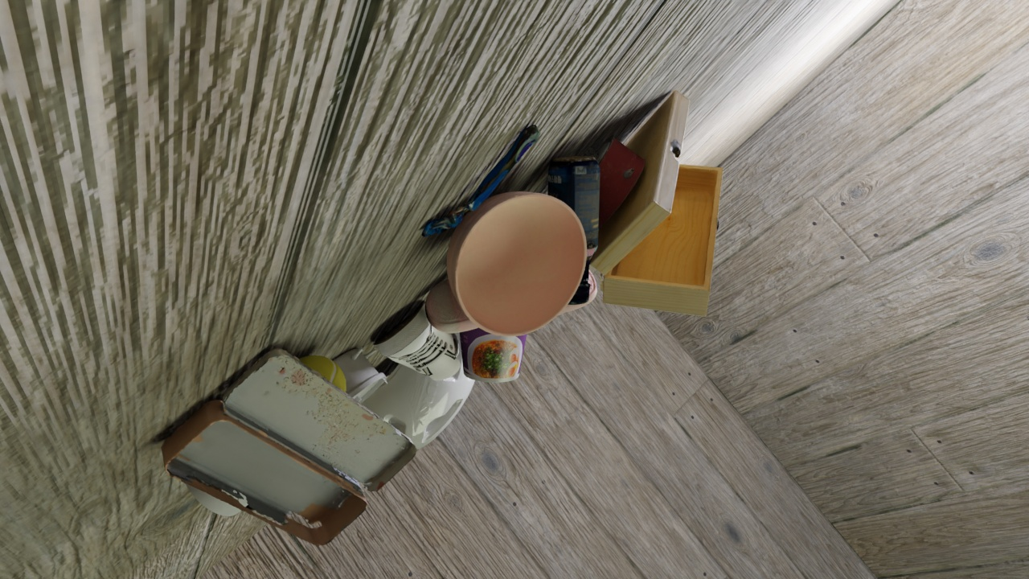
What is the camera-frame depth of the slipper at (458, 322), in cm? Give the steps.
Edges: (424, 307), (597, 296)
True size parallel to the image plane ≈ 22.2 cm
Apparent size = √((597 − 424)² + (307 − 296)²) = 173 px
Focal length ≈ 740 px
Distance from the camera = focal length × true size ÷ apparent size = 740 × 22.2 ÷ 173 = 95.0 cm
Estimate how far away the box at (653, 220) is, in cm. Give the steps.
Edges: (676, 90), (647, 308)
True size parallel to the image plane ≈ 27.5 cm
Apparent size = √((676 − 647)² + (308 − 90)²) = 220 px
Distance from the camera = focal length × true size ÷ apparent size = 740 × 27.5 ÷ 220 = 92.5 cm
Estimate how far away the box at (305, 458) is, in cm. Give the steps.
Edges: (206, 402), (363, 512)
True size parallel to the image plane ≈ 18.5 cm
Apparent size = √((363 − 206)² + (512 − 402)²) = 192 px
Distance from the camera = focal length × true size ÷ apparent size = 740 × 18.5 ÷ 192 = 71.3 cm
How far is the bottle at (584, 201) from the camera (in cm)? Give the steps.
Edges: (572, 156), (572, 309)
True size parallel to the image plane ≈ 16.7 cm
Apparent size = 309 − 156 = 153 px
Distance from the camera = focal length × true size ÷ apparent size = 740 × 16.7 ÷ 153 = 80.8 cm
